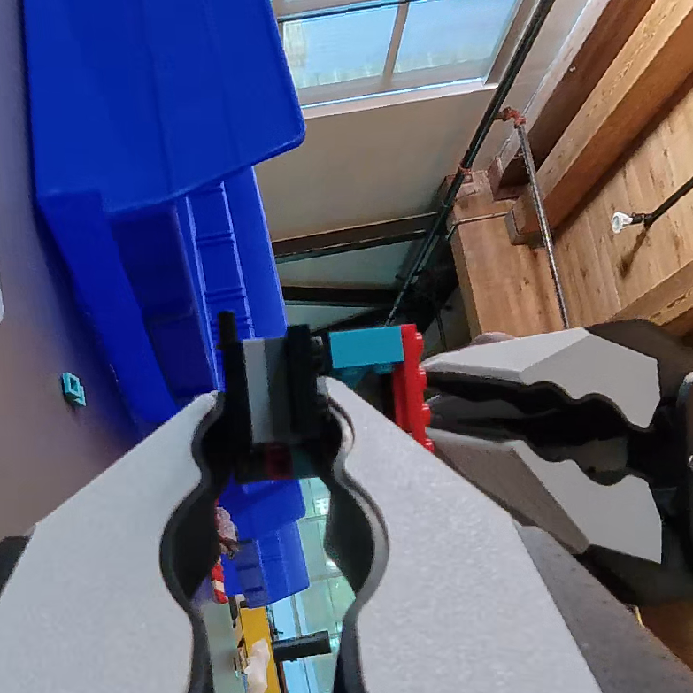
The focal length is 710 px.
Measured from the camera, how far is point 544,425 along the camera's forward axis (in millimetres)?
240

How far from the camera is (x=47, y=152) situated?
0.279m

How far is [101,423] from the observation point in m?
0.313

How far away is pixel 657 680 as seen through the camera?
73 mm

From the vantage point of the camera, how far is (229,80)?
0.949 ft

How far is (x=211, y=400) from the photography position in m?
0.122

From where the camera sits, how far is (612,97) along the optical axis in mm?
4309

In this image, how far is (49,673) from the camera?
0.221 feet

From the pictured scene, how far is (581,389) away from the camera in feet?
0.695
